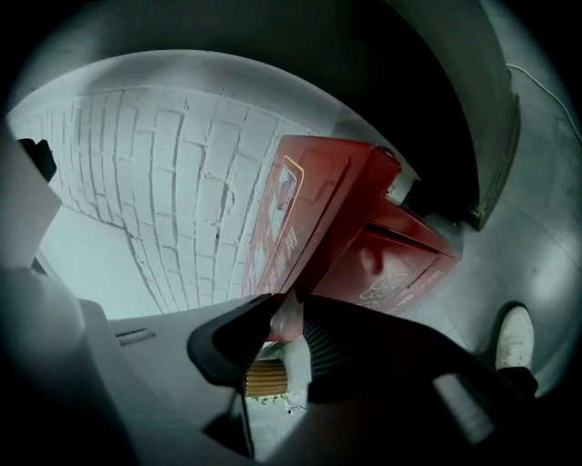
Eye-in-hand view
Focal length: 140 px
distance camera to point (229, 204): 0.307 m
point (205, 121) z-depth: 0.197 m
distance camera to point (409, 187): 0.339 m
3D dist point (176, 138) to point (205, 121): 0.071 m
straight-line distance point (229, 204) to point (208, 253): 0.181 m
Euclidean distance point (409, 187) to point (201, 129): 0.563 m
